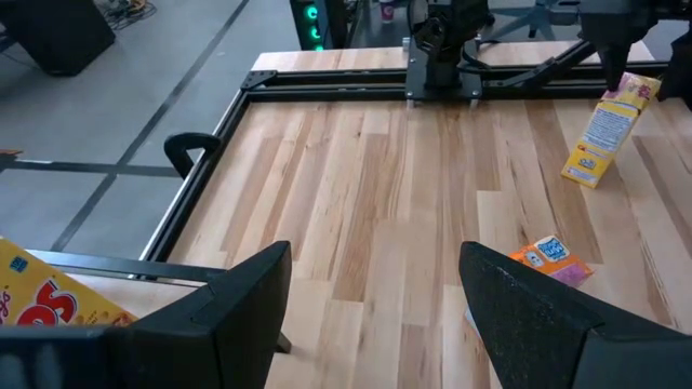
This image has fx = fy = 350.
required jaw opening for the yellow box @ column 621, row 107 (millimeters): 43
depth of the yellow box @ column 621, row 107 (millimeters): 373
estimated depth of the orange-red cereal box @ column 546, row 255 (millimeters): 277
